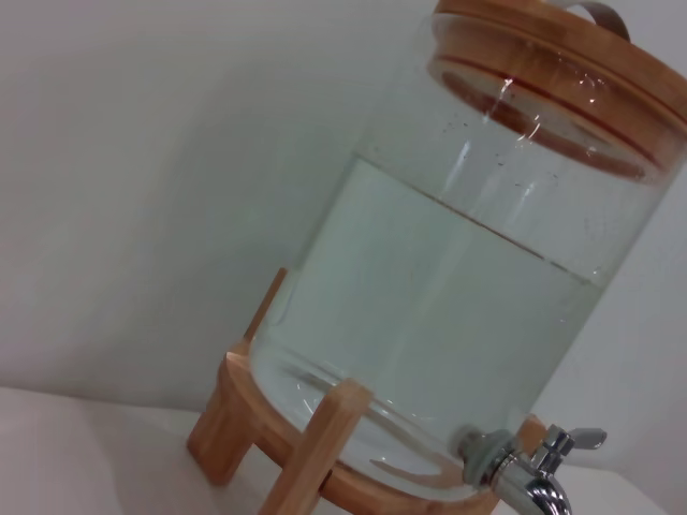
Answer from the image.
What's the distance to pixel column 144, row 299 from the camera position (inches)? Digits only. 17.1
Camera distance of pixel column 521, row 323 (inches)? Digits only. 11.5
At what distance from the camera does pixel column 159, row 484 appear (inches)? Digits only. 15.3
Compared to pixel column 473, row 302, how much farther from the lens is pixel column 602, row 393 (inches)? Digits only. 18.9
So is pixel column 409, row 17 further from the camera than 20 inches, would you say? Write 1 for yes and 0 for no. 0
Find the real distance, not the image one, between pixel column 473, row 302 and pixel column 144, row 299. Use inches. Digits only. 9.4
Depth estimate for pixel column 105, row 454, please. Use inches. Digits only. 15.3
